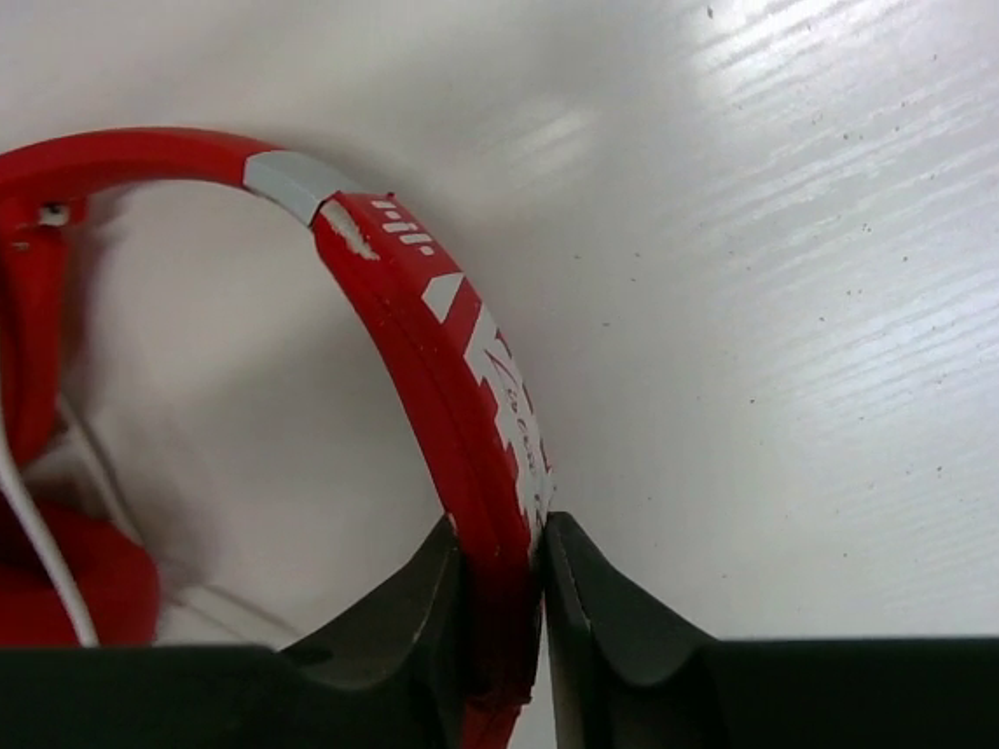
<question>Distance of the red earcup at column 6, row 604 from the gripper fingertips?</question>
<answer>4.7 inches.</answer>
